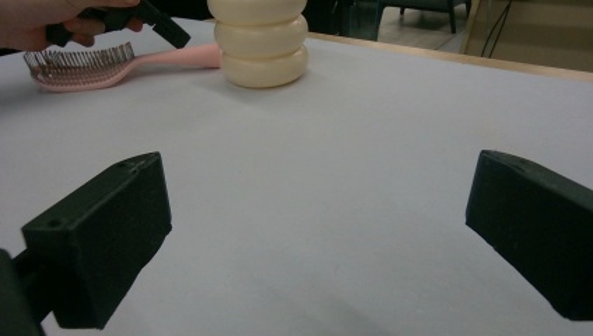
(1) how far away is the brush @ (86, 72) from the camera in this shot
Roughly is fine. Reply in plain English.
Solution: Looking through the camera, the brush @ (86, 72) is about 37 cm away.
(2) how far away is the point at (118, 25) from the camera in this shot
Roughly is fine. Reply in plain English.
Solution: Looking through the camera, the point at (118, 25) is about 35 cm away.
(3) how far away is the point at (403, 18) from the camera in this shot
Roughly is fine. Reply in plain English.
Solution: Looking through the camera, the point at (403, 18) is about 344 cm away.
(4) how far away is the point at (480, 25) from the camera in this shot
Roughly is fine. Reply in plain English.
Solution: Looking through the camera, the point at (480, 25) is about 129 cm away.
